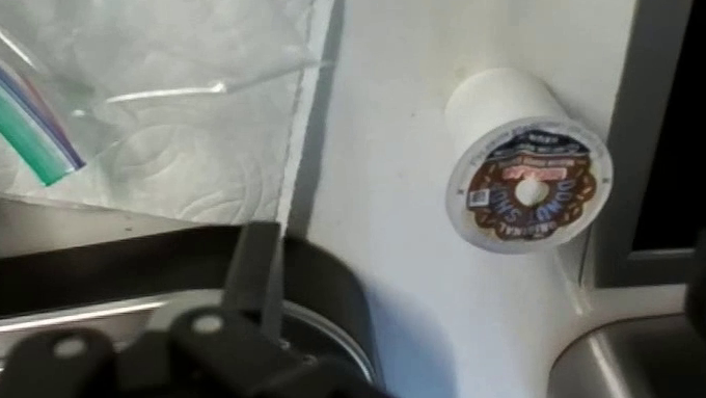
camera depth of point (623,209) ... 29.1 centimetres
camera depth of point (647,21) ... 24.4 centimetres
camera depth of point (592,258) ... 30.7 centimetres
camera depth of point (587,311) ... 33.0 centimetres
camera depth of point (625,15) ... 24.3 centimetres
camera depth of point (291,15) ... 23.2 centimetres
